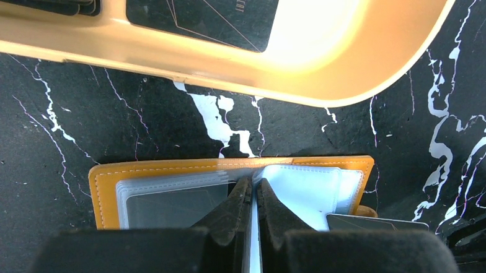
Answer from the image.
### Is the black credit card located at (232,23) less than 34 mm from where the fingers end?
no

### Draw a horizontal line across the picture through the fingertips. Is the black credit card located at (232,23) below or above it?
above

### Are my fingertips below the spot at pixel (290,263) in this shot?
no

